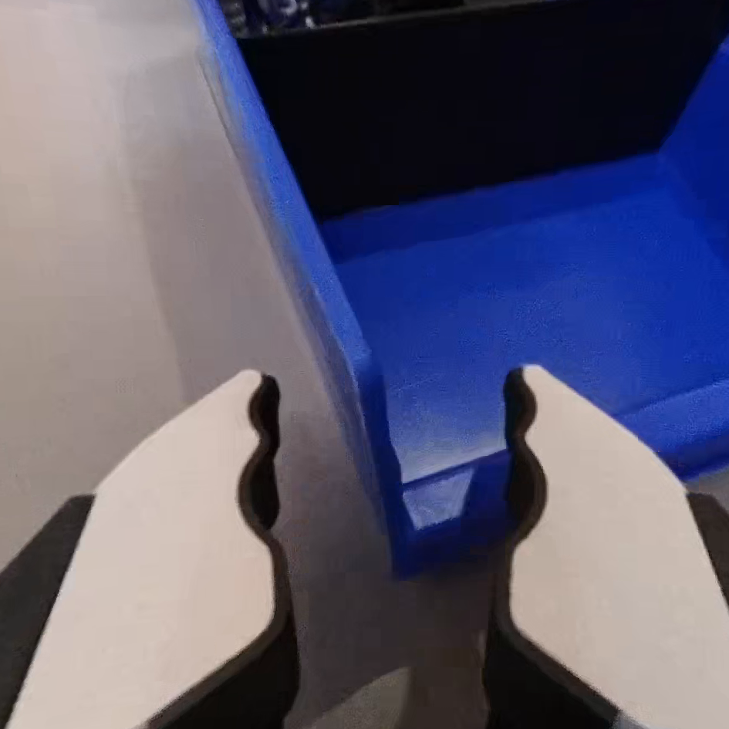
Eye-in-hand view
**Question:** Who is nearer to the camera, the surface at [572, 403] or the surface at [82, 612]?
**Answer:** The surface at [82, 612].

**Question:** Who is nearer to the camera, the surface at [588, 63] or the surface at [638, 689]?
**Answer:** The surface at [638, 689].

**Question:** Who is nearer to the camera, the surface at [705, 422] or the surface at [472, 411]?
**Answer:** The surface at [705, 422].

**Question:** what is distance of the surface at [498, 25] to the camera
Write numbers in words.
**Answer:** Eight inches.

**Question:** Can you estimate how far the surface at [572, 403] is from the surface at [588, 63]? Write numbers in words.
**Answer:** Seven inches.

